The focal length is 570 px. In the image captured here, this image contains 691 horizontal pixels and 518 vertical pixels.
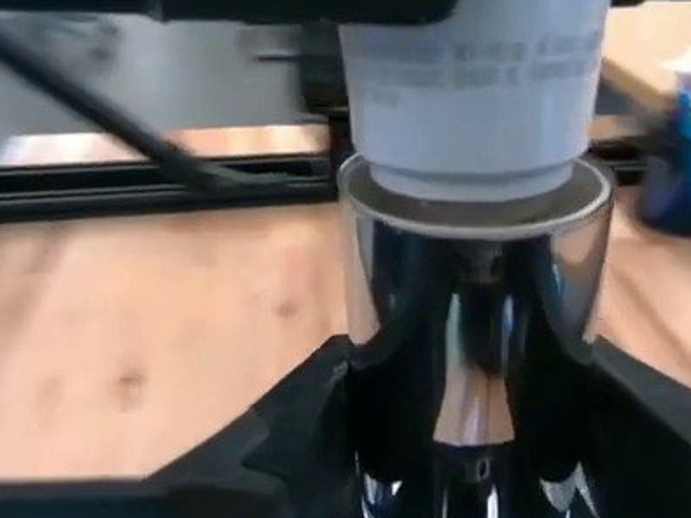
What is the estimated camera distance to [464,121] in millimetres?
64

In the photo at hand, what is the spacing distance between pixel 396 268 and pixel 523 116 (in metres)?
0.024

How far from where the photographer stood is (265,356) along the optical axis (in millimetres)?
411

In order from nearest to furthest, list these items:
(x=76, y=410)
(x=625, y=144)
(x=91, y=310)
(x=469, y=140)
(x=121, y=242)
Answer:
(x=469, y=140) → (x=76, y=410) → (x=91, y=310) → (x=121, y=242) → (x=625, y=144)

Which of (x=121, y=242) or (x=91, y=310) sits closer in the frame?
(x=91, y=310)

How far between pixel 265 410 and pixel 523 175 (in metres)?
0.044

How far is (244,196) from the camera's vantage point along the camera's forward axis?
22.11 inches

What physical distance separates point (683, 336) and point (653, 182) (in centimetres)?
18.1

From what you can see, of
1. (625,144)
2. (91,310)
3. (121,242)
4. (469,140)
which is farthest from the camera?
(625,144)

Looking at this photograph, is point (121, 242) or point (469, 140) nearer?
point (469, 140)

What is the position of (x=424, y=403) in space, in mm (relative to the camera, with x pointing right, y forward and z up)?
(11, 79, -20)

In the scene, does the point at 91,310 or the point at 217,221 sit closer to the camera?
the point at 91,310

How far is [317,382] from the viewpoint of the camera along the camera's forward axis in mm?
81

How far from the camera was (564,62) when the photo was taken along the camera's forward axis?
62mm

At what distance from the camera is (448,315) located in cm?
7.2

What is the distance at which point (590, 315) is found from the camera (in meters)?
0.077

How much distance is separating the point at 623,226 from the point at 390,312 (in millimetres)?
528

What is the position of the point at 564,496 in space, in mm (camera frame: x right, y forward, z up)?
(36, 88, -39)

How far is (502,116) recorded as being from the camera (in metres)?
0.064

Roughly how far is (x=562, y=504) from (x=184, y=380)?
0.343m

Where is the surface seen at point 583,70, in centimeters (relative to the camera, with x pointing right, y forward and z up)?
(2.9, 6.5, 2.3)

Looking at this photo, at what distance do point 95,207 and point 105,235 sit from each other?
37 millimetres

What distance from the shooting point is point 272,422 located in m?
0.070
